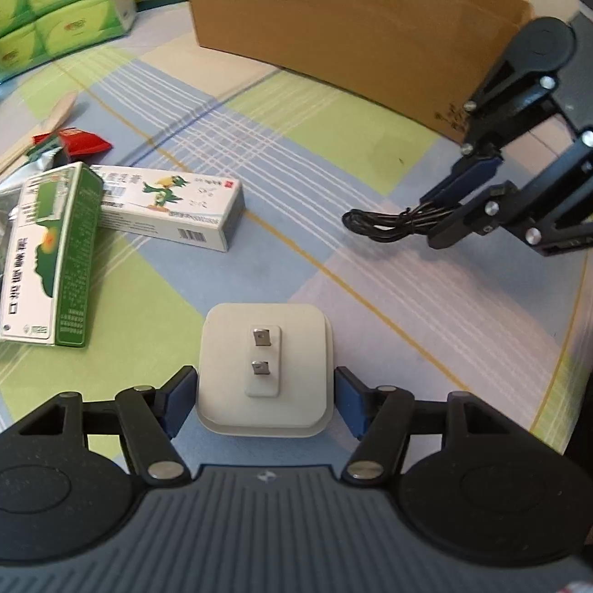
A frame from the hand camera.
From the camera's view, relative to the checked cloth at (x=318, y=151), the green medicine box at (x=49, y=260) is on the left.
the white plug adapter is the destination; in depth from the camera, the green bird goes closer
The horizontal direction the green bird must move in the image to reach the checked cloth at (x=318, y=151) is right.
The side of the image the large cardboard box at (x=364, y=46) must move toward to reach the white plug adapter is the left.
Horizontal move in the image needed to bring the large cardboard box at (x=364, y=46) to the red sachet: left.
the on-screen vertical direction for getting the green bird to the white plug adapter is down
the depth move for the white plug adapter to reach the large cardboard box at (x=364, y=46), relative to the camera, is farther
